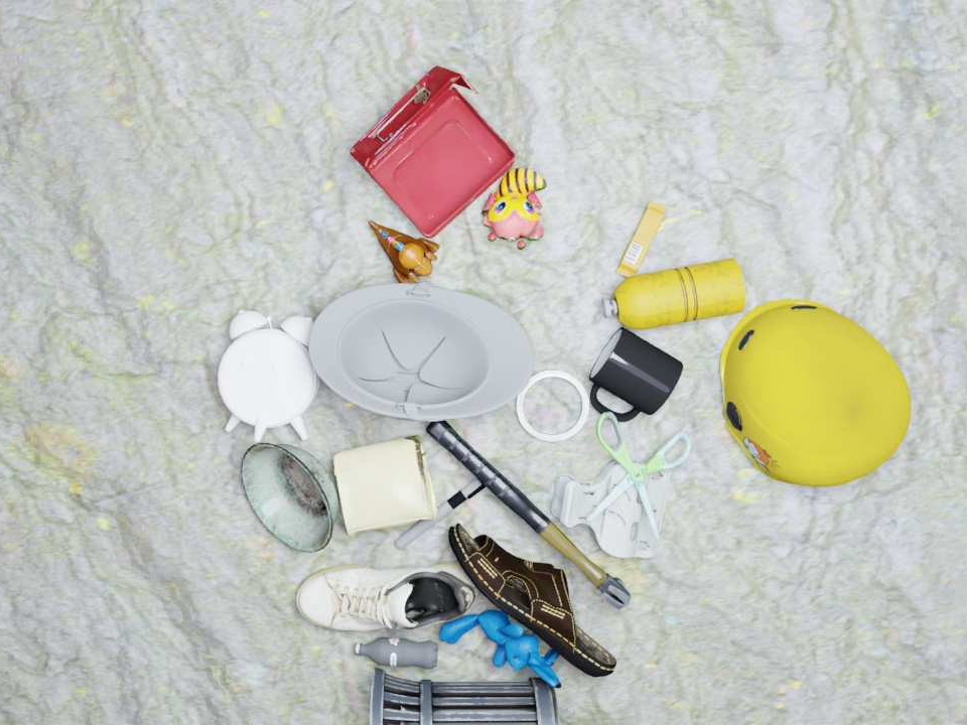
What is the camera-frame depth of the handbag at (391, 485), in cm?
118.4
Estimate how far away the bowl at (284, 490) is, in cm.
117.8
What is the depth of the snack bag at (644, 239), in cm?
116.6
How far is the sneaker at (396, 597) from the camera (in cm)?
118.0
